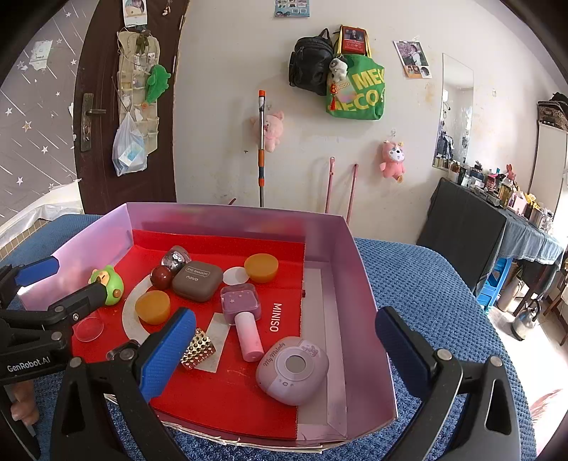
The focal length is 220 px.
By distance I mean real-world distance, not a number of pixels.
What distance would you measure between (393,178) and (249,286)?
1304 mm

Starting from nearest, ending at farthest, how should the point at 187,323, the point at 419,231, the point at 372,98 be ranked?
the point at 187,323
the point at 372,98
the point at 419,231

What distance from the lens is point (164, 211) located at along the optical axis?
0.840 feet

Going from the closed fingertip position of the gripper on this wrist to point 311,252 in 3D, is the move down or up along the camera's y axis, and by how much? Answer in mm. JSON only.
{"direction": "up", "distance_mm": 28}

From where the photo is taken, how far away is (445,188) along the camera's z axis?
105.9 centimetres

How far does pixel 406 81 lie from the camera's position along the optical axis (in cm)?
86.3

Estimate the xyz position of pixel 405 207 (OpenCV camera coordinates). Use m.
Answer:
(0.810, -0.255, 1.279)

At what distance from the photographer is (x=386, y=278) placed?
0.259m

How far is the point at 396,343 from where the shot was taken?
0.080 metres

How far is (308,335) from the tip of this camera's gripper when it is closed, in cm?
7.0

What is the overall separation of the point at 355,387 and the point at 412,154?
1404 mm

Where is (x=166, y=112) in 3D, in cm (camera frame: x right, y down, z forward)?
(-73.4, -82.7, 101.7)

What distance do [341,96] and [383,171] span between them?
49.1cm

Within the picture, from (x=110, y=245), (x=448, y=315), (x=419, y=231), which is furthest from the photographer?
(x=419, y=231)

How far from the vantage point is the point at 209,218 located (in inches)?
10.06

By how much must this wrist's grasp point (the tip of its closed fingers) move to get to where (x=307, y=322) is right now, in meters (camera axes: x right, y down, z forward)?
(0.021, 0.035, 0.065)

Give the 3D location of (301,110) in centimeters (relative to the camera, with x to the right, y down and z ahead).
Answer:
(9.7, -76.6, 105.2)

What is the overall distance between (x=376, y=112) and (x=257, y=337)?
119.7 cm

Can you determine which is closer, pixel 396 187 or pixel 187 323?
pixel 187 323

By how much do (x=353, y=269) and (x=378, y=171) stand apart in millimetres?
1224

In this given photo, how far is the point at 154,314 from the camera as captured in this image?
165mm

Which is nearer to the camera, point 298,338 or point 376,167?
point 298,338

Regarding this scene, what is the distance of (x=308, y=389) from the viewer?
0.391ft

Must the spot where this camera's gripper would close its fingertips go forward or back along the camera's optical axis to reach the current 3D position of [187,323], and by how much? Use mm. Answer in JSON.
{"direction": "back", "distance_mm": 33}

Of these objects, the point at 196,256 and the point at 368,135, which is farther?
the point at 368,135

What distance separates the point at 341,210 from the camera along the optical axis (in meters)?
1.333

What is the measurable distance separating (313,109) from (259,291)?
1.173m
